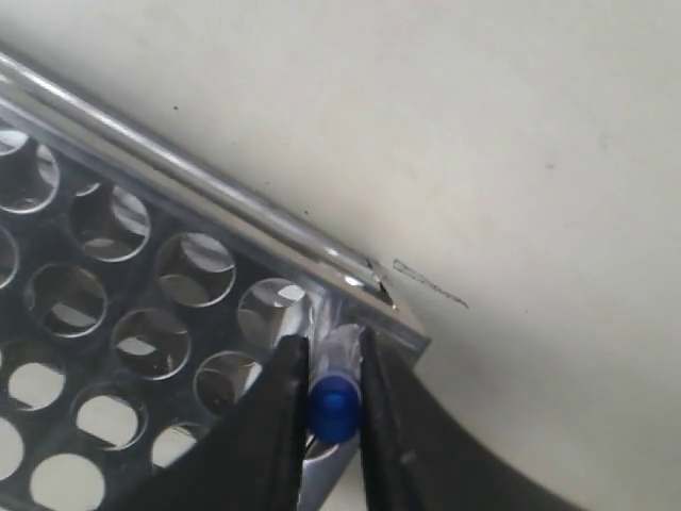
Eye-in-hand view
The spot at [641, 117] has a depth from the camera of 23.7 centimetres.
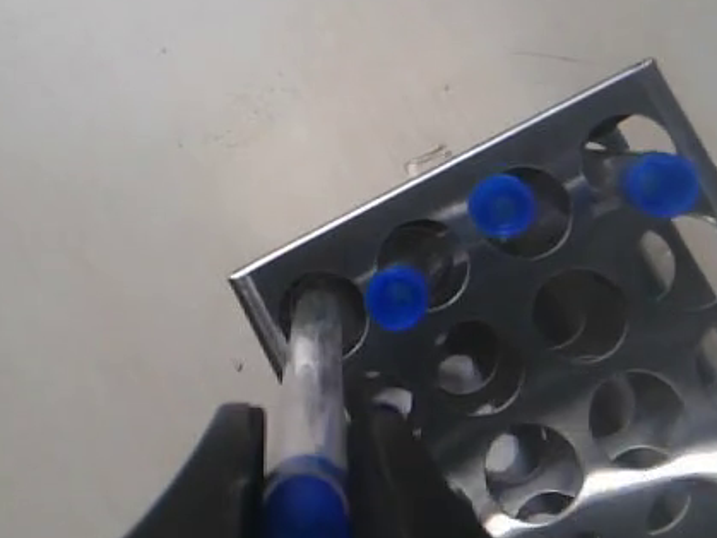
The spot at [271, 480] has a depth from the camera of 10.7 centimetres.
